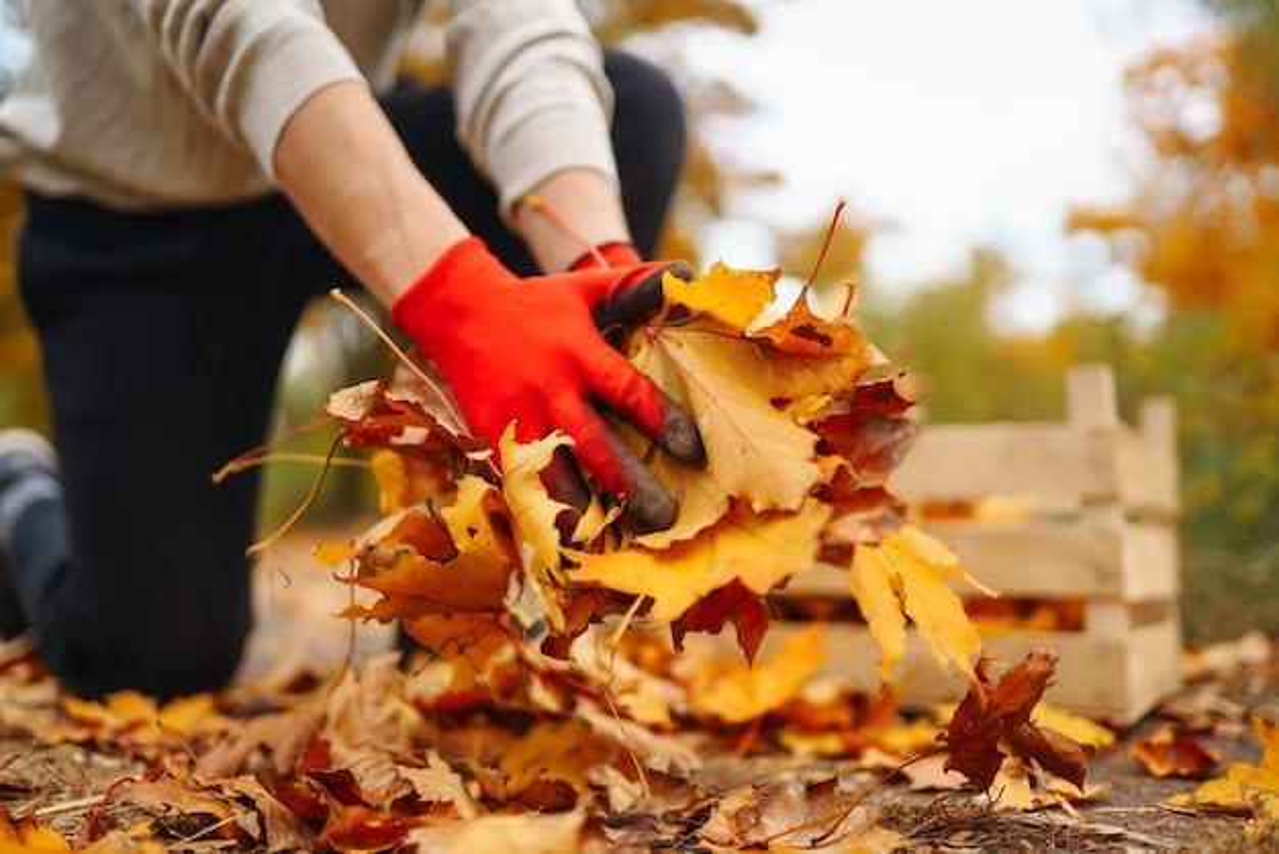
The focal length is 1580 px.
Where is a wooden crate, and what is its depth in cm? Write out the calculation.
Location: (1047, 550)
Edges: (842, 673), (1177, 468)
Size in pixels = √((1177 − 842)² + (673 − 468)²) = 393 px
Physical size ≈ 32.1 cm
Distance = focal length × physical size / size in pixels = 1580 × 32.1 / 393 = 129.1 cm
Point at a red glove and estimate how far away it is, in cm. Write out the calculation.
Location: (550, 364)
Edges: (436, 262), (677, 507)
Size in pixels = √((677 − 436)² + (507 − 262)²) = 344 px
Physical size ≈ 19.4 cm
Distance = focal length × physical size / size in pixels = 1580 × 19.4 / 344 = 89.1 cm
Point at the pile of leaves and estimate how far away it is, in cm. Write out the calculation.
Location: (726, 515)
Edges: (321, 552), (897, 460)
Size in pixels = √((897 − 321)² + (552 − 460)²) = 583 px
Physical size ≈ 31.4 cm
Distance = focal length × physical size / size in pixels = 1580 × 31.4 / 583 = 85.1 cm
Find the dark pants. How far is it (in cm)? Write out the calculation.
Location: (209, 391)
Edges: (19, 587), (613, 54)
Size in pixels = √((613 − 19)² + (587 − 54)²) = 798 px
Physical size ≈ 68.8 cm
Distance = focal length × physical size / size in pixels = 1580 × 68.8 / 798 = 136.2 cm
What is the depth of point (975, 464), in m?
1.34
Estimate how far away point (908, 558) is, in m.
0.86
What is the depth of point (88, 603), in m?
1.37
